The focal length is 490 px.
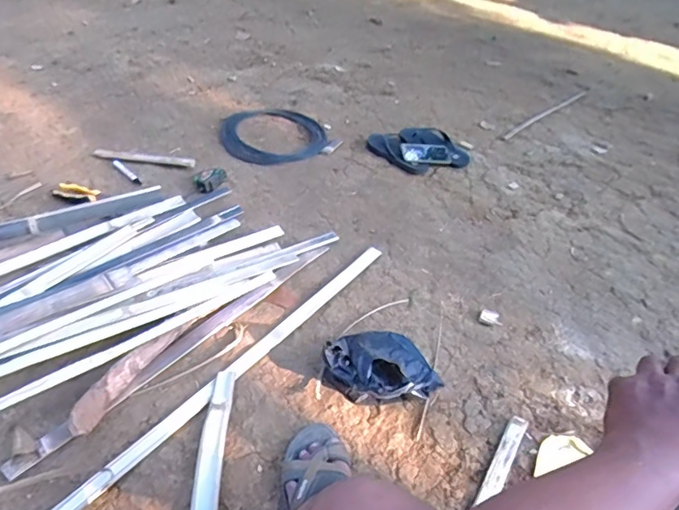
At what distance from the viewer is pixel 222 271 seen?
1.12 meters

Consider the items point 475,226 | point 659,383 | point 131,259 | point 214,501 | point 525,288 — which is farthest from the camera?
point 475,226

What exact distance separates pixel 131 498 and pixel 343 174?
106.7 centimetres

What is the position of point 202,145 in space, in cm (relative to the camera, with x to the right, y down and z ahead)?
(-44.0, -35.2, 158.0)

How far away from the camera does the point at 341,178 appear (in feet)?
5.05

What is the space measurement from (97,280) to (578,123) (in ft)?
7.40

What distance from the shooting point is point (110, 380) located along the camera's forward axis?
33.48 inches

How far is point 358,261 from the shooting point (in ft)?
4.11

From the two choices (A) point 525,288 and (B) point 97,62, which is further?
(B) point 97,62

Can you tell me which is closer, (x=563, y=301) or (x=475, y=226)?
(x=563, y=301)

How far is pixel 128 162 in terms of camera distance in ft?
4.78

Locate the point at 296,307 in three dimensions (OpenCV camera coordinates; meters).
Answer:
(-0.098, 0.118, 1.103)

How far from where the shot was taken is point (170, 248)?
113.4 cm

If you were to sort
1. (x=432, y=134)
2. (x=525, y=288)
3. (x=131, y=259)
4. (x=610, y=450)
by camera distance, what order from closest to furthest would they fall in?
(x=610, y=450)
(x=131, y=259)
(x=525, y=288)
(x=432, y=134)

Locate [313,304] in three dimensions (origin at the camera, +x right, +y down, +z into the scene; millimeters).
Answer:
(-60, 112, 1122)

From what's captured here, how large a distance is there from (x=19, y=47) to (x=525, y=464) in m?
2.41

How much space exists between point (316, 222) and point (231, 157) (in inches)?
16.09

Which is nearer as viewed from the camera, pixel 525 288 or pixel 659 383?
pixel 659 383

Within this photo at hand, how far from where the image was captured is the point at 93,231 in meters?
1.21

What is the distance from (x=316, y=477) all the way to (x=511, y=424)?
0.39m

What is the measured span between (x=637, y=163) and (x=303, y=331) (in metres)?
1.77

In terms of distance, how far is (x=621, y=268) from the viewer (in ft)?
4.44

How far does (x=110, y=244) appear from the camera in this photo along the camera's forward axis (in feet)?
3.66
